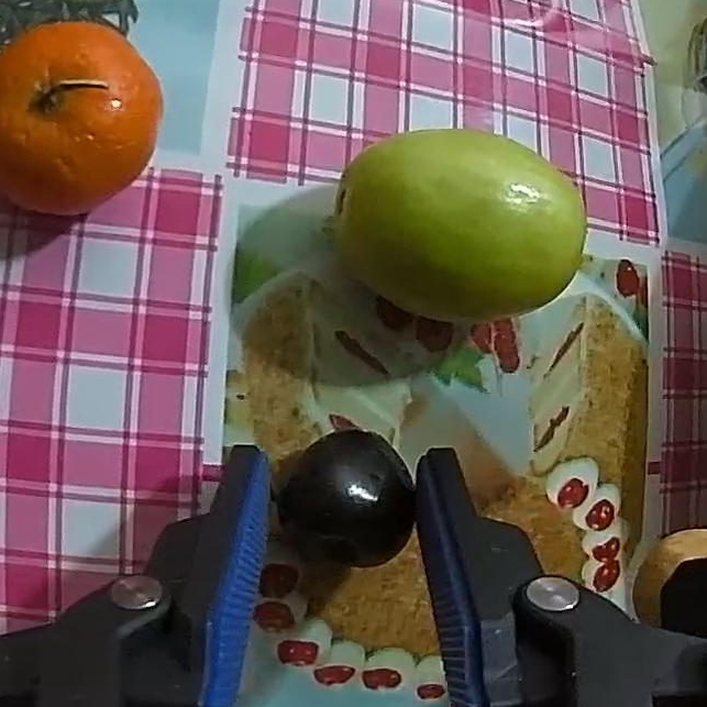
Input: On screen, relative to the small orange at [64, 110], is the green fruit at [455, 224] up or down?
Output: down
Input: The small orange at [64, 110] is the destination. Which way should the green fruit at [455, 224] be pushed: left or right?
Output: left
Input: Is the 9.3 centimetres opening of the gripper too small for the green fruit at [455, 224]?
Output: No
